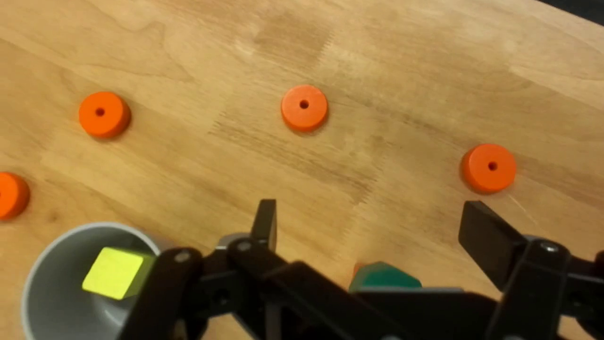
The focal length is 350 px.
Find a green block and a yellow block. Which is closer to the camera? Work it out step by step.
Green block: pixel (376, 275), depth ≈ 18.7 cm
Yellow block: pixel (120, 268), depth ≈ 22.0 cm
Depths: 18.7 < 22.0
Closer to the camera: green block
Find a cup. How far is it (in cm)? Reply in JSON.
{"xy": [68, 313], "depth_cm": 22.1}
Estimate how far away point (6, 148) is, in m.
0.276
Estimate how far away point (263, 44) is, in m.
0.288
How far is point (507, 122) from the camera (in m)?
0.272
